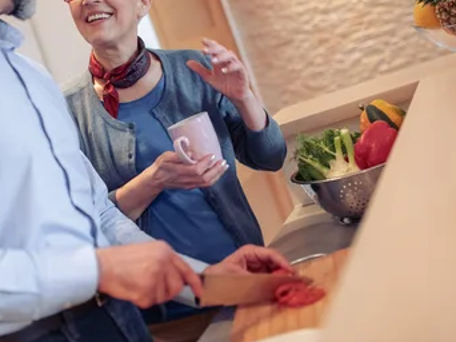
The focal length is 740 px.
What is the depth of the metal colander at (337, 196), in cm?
135.2
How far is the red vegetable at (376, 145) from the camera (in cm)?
132.7
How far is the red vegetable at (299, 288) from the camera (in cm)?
94.1
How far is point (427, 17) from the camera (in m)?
1.635
